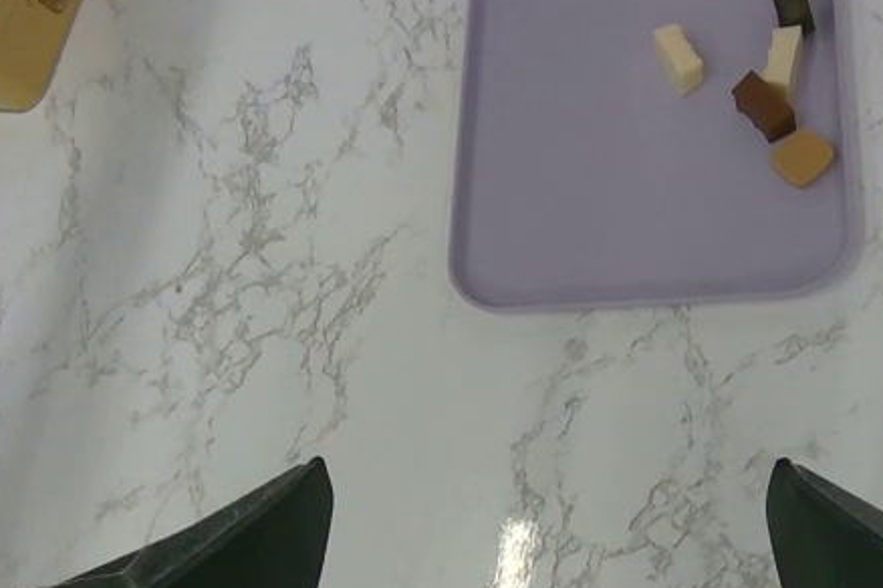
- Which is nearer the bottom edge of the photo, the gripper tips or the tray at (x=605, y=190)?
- The gripper tips are nearer the bottom of the photo than the tray at (x=605, y=190).
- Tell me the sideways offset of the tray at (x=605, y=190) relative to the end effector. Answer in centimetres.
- I'd say 3.3 centimetres to the right.
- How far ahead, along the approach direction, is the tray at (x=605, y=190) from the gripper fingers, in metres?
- 0.292 metres along the approach axis.
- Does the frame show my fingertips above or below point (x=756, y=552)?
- The fingertips appear above point (x=756, y=552) in the frame.
